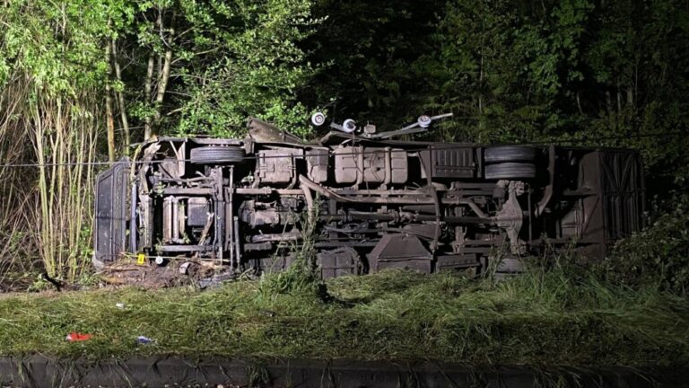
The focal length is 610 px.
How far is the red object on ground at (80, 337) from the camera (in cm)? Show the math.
Edge pixels: (65, 337), (92, 337)
Real size ≈ 25.6 cm
Apparent size = 92 - 65 = 27 px
Distance from the camera = focal length × real size / apparent size = 610 × 25.6 / 27 = 578.4 cm
